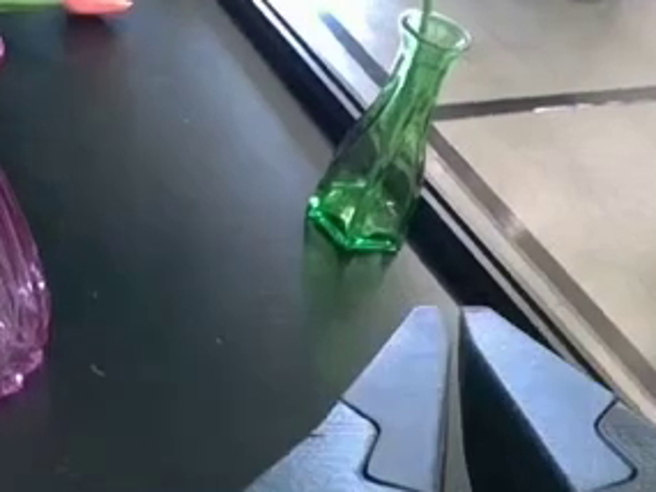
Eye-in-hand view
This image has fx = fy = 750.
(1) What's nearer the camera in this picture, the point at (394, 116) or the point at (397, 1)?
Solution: The point at (394, 116)
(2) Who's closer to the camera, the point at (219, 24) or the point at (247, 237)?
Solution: The point at (247, 237)
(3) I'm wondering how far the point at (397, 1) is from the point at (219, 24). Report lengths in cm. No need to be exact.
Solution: 221 cm
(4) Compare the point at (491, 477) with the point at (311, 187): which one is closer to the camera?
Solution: The point at (491, 477)
